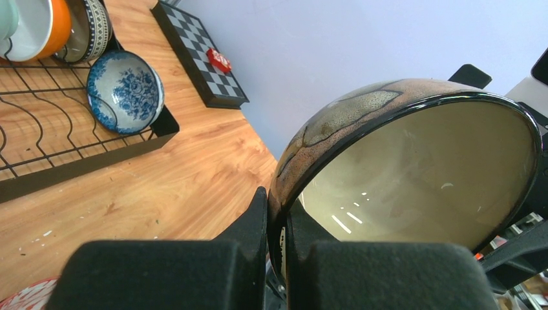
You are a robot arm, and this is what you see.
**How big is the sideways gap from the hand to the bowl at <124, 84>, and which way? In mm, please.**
249 mm left.

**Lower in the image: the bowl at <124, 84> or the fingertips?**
The fingertips.

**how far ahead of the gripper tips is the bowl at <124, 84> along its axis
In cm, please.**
Around 28.3 cm.

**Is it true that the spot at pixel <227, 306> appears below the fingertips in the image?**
Yes.

